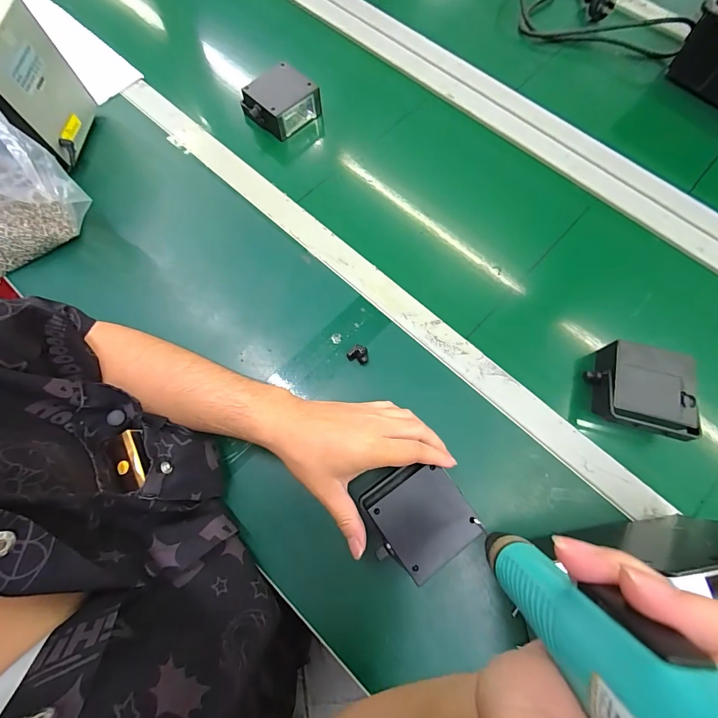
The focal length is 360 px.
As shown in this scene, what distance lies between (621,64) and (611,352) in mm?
570

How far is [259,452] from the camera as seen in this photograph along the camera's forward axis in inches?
15.77

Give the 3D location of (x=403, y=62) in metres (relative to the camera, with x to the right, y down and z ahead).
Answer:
(0.073, -0.486, 0.578)

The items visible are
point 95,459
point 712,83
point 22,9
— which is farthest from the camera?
point 712,83

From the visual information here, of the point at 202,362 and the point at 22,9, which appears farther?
the point at 22,9

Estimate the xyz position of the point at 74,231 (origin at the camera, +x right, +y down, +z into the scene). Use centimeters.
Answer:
(-37.6, -16.9, 46.8)

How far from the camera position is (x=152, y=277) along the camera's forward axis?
47.7 cm

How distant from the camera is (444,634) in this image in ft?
1.104

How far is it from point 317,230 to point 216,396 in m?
0.269

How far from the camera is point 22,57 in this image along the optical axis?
1.401 ft

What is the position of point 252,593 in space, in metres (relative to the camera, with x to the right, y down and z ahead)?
(-0.096, 0.211, 0.322)

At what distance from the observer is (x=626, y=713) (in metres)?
0.103

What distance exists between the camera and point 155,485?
29.3cm

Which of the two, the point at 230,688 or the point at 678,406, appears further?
the point at 678,406

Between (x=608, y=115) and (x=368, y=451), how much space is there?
2.607ft

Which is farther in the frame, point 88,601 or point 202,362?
point 202,362

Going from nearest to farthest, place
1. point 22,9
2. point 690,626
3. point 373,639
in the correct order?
point 690,626, point 373,639, point 22,9

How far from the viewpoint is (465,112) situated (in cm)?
55.1

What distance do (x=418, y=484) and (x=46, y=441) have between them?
304 mm

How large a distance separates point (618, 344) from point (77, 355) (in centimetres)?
54.5

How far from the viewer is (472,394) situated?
0.417m

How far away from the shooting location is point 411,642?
337mm

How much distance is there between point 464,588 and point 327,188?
1299 millimetres
